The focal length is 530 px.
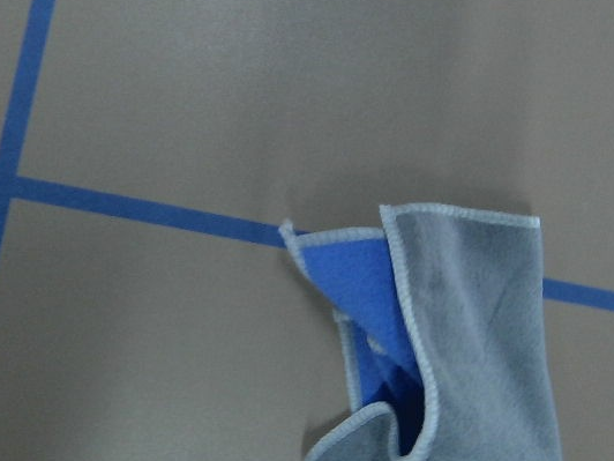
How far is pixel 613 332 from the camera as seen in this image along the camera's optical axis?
0.917 ft

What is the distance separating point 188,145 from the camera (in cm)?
25.2

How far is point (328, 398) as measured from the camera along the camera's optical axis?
0.859 feet

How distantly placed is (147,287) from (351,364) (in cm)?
10.4

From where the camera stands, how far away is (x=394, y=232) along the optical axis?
8.96 inches

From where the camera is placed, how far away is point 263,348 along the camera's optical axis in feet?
0.845

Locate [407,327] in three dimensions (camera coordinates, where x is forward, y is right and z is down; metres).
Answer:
(0.208, 0.039, 0.038)

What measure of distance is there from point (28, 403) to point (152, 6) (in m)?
0.193

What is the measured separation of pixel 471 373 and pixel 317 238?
8.7 cm

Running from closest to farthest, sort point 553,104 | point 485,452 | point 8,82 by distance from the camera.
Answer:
point 485,452
point 8,82
point 553,104

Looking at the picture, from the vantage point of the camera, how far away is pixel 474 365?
0.769 feet

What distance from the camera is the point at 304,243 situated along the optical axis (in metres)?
0.236

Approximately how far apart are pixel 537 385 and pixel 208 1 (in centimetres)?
24.1

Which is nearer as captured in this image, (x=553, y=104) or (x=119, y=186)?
(x=119, y=186)

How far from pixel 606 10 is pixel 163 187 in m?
0.245

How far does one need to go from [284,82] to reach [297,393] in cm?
15.1

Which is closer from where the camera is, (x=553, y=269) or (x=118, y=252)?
(x=118, y=252)

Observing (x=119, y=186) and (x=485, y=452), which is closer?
(x=485, y=452)

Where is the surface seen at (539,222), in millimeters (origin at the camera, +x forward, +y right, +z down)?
(257, 112, -4)

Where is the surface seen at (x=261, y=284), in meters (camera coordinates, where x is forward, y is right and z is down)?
(0.257, -0.022, 0.026)

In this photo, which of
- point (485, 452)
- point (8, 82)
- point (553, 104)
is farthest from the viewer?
point (553, 104)

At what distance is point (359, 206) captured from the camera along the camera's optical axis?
26.3 cm

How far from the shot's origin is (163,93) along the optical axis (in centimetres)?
25.1
